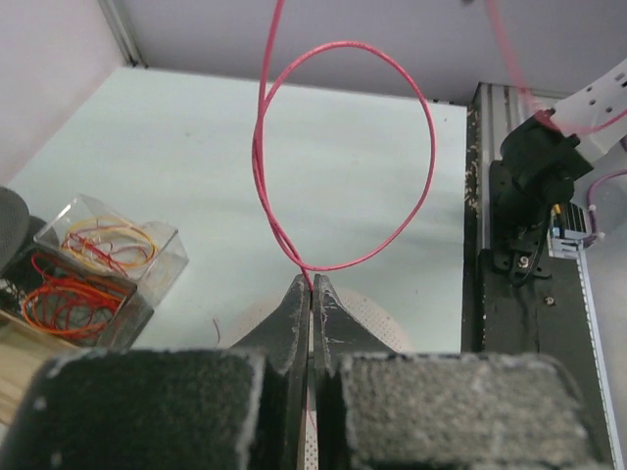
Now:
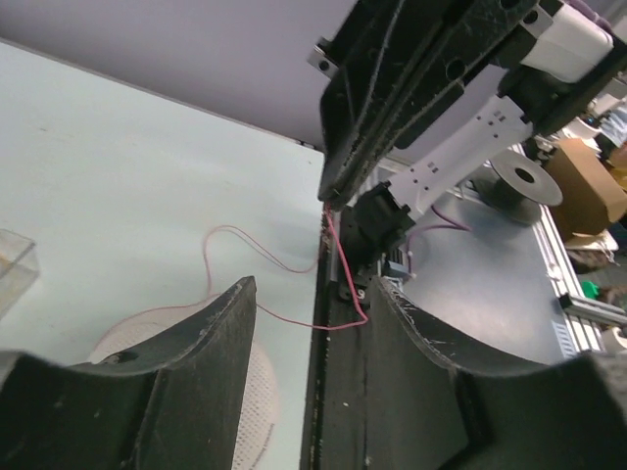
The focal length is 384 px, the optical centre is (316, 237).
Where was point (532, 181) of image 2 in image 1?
out of view
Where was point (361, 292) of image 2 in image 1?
[524, 259]
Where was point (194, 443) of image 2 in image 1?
on the gripper
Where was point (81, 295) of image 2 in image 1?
[222, 278]
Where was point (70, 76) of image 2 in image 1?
[206, 86]
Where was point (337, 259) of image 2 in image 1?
[489, 224]
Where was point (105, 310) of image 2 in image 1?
[242, 292]
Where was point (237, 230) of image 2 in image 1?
[367, 203]
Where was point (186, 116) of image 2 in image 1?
[308, 98]
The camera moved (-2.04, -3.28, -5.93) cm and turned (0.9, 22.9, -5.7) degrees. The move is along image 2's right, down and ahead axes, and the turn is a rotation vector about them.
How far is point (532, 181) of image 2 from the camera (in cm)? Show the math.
In image 1: out of view, so can't triangulate
Estimated depth ~ 91.2 cm
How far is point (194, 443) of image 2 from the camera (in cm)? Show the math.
In image 1: it moves with the camera, so can't triangulate
Estimated depth ~ 7.6 cm
